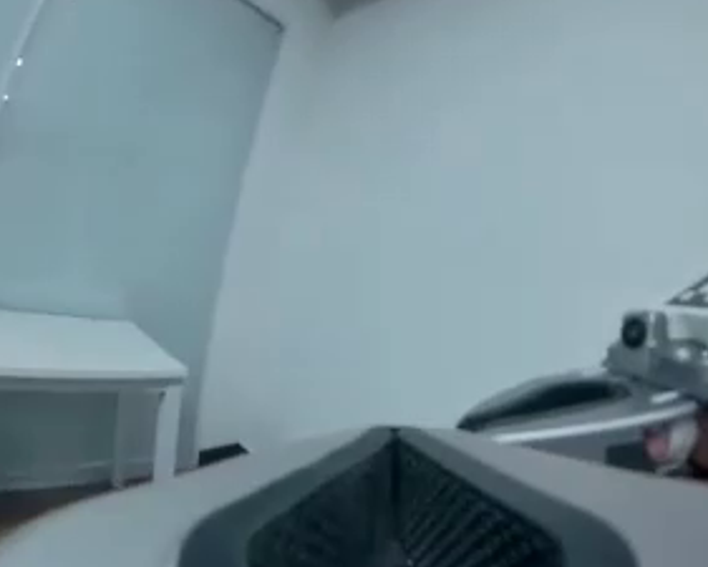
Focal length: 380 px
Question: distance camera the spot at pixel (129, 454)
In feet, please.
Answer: approximately 4.9 feet

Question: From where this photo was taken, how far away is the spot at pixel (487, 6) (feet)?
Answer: approximately 4.4 feet

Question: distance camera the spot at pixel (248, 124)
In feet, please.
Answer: approximately 5.8 feet

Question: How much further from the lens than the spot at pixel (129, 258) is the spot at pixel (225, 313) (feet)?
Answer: approximately 1.3 feet

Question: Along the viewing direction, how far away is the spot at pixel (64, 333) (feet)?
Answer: approximately 3.8 feet

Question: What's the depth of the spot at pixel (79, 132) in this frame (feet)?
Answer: approximately 4.1 feet

